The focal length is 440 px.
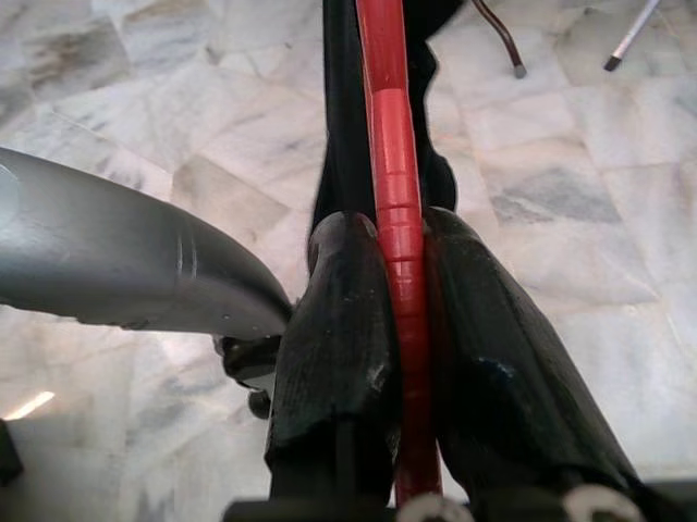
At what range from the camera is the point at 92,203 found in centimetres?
26.0

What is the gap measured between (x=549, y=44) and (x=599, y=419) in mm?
1335

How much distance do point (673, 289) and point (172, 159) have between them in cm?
113.4

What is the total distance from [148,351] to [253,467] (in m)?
0.316

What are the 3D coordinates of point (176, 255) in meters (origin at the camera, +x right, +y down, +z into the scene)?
(-0.115, 0.000, 0.294)

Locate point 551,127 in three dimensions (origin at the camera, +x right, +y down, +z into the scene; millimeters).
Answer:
(471, -296, 1015)

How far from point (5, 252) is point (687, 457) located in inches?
34.82

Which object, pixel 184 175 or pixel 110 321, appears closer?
pixel 110 321

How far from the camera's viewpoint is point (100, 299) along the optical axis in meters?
0.274

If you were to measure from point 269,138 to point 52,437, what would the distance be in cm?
78.4

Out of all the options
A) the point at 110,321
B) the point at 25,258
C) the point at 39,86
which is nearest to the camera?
the point at 25,258

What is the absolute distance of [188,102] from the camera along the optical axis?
1212 mm

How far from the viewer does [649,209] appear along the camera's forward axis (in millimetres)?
886

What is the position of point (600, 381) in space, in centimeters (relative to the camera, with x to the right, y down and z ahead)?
(43.0, 21.6, 74.3)

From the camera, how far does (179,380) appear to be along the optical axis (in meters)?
0.830

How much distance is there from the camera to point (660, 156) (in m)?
0.942

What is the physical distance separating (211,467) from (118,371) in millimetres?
279

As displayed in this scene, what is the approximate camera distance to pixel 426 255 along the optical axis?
0.077 m

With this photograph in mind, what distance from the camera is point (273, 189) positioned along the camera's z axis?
1.020 meters

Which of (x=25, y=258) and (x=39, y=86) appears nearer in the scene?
(x=25, y=258)

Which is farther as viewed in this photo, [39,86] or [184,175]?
[39,86]

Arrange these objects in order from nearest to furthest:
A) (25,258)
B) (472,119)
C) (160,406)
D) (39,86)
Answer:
(25,258)
(160,406)
(472,119)
(39,86)

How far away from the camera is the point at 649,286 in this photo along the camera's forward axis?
0.814 metres
